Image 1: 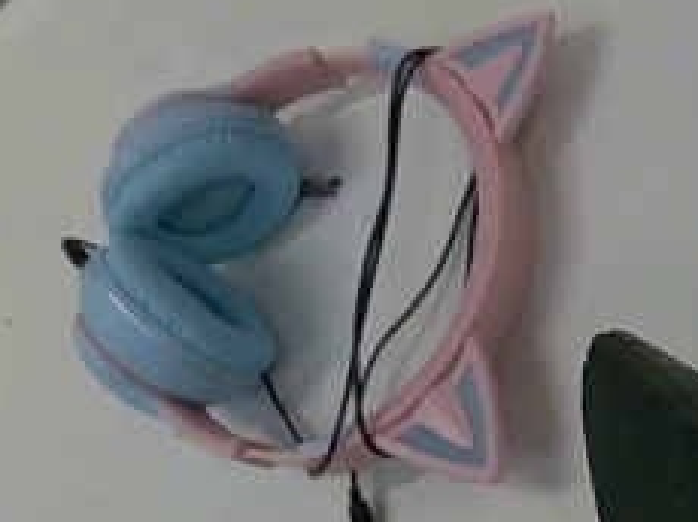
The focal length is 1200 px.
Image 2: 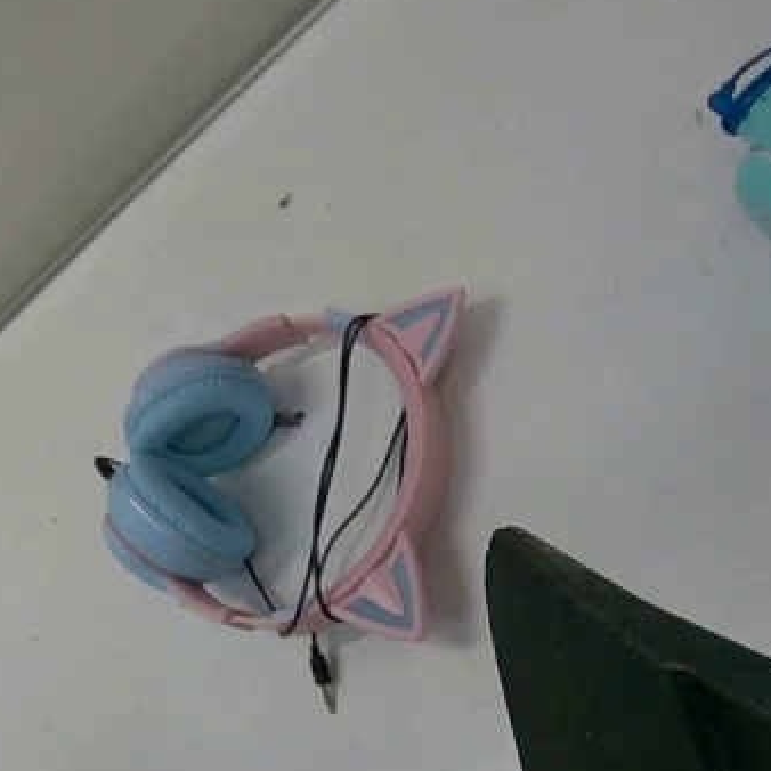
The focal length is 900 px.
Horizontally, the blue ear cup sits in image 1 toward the left.
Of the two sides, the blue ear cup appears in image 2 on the left.
